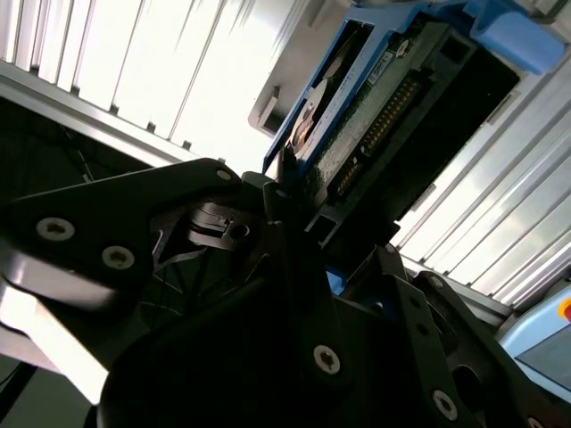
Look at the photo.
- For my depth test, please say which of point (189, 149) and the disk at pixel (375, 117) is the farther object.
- Point (189, 149).
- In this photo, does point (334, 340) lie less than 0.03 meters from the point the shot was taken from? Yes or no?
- No.
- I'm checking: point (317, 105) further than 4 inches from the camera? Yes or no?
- Yes.
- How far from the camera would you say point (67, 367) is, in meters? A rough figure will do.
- 0.07 meters.
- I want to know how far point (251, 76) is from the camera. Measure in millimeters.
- 341 millimeters.
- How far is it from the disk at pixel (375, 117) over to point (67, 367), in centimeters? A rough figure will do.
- 10 centimeters.
